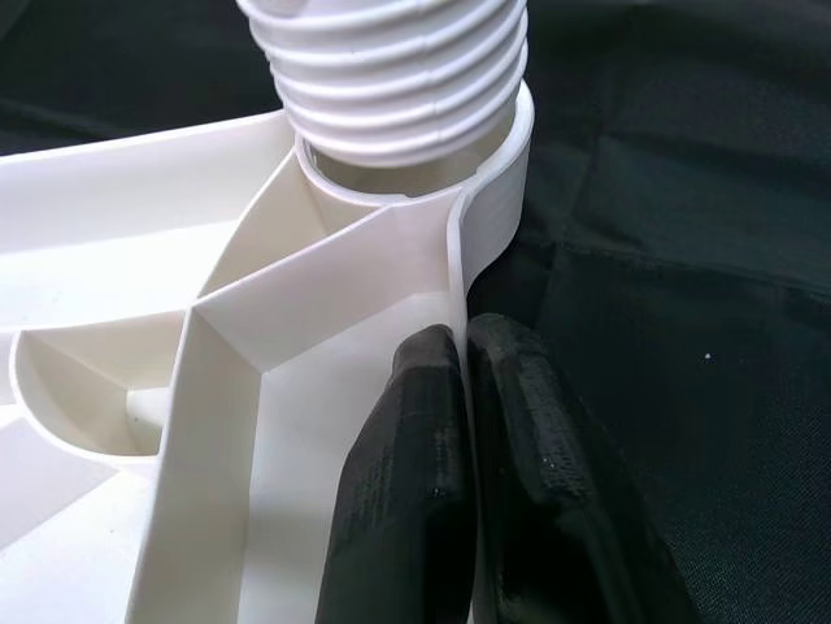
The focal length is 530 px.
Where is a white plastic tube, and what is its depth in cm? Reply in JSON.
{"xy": [396, 83], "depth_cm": 8.2}
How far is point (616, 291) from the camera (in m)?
0.129
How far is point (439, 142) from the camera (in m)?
0.091
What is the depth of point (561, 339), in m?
0.126
